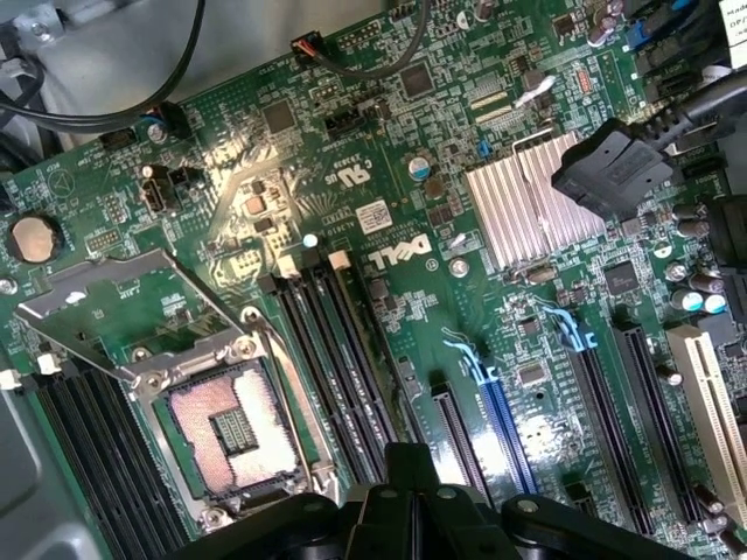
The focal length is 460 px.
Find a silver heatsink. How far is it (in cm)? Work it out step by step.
Pixel: (530, 221)
Edges: (518, 153), (554, 250)
Span in pixels = √((554 - 518)² + (250 - 153)²) = 103 px
Real span ≈ 4.1 cm
Distance from the camera = focal length · real span / span in pixels = 460 · 4.1 / 103 = 18.3 cm
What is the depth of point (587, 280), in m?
0.193
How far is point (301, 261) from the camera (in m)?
0.191
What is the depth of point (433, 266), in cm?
19.7
